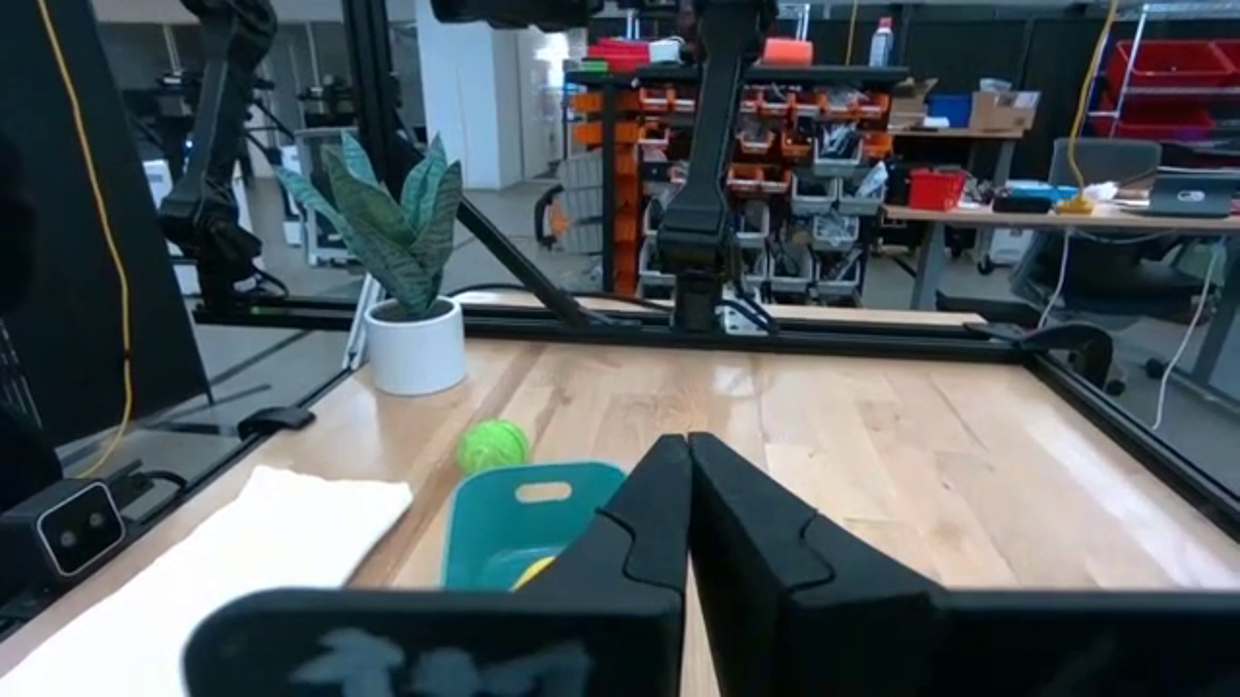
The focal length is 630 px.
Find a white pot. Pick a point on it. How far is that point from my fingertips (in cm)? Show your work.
Where the fingertips would meet: at (684, 459), depth ~ 10.9 cm
White pot: at (415, 347), depth ~ 60.8 cm
Forward = object depth - fingertip depth = 60.8 - 10.9 = 49.9 cm
Right of the fingertips ~ -21.2 cm
Down from the fingertips ~ -2.3 cm
Total distance = sqrt(forward**2 + right**2 + down**2) = sqrt(49.9**2 + (-21.2)**2 + (-2.3)**2) = 54.3 cm
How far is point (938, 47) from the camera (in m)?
3.685
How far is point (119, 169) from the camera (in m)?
2.126
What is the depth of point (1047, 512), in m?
0.447
